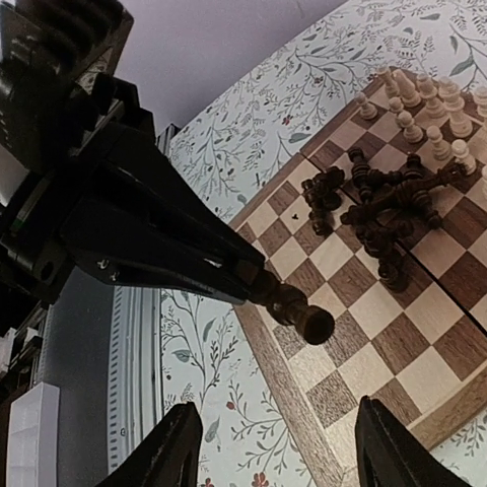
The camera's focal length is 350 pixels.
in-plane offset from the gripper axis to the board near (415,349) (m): right 0.088, down 0.056
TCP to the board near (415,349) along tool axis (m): 0.085
